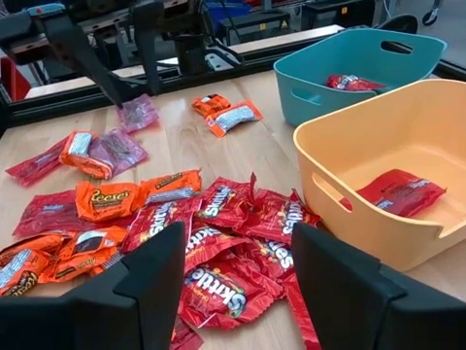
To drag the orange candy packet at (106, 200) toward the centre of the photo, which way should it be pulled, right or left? Right
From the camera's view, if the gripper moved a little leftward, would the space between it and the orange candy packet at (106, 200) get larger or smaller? Smaller
